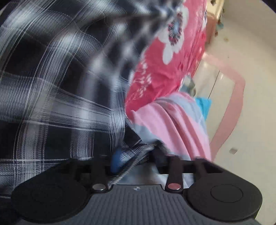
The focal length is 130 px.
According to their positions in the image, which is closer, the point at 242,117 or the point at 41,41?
the point at 41,41

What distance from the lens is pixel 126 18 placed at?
0.139 metres

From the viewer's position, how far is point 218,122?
0.871 meters

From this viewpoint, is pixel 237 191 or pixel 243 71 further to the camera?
pixel 243 71

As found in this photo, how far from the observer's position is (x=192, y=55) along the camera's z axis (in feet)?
2.082

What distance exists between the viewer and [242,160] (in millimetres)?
823

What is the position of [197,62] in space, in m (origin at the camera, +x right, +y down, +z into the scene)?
(0.459, -0.438, 0.845)

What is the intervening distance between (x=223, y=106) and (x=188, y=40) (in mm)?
665

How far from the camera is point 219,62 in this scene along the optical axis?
2.860 ft

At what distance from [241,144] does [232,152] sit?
0.129 meters

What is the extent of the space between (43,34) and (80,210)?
0.134m

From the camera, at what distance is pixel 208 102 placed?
579mm

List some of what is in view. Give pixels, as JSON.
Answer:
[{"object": "smooth pink quilt", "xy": [165, 124]}]

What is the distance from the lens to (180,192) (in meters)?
0.053

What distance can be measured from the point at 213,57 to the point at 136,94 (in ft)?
3.635

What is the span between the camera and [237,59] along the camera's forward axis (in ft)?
2.930

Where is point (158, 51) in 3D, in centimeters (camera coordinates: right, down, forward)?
(5.1, -17.0, 28.6)
